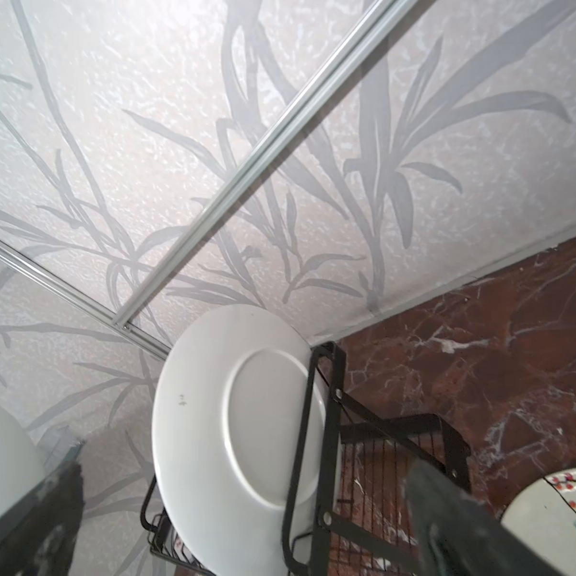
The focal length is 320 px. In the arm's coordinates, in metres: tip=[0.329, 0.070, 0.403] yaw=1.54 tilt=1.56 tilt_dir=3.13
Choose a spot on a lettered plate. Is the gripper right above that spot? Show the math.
Lettered plate: pixel (231, 439)
Where the gripper would land: right of the picture
Error right in the picture ~ -0.085 m
Error up in the picture ~ 0.093 m
Picture right, in the arm's axes = (cos(yaw), sin(yaw)) = (cos(1.54), sin(1.54)) = (0.031, 1.000)
Picture up, in the arm's axes = (-sin(yaw), cos(yaw)) = (-1.000, 0.031)
Move = error right * picture right + error up * picture up = -0.085 * (0.031, 1.000) + 0.093 * (-1.000, 0.031) = (-0.096, -0.082) m
Target = tip + move = (0.329, 0.070) + (-0.096, -0.082) = (0.233, -0.012) m
Length of the move = sqrt((-0.096)**2 + (-0.082)**2) = 0.126 m
Lined up (within 0.02 m)? 0.126 >= 0.02, so no
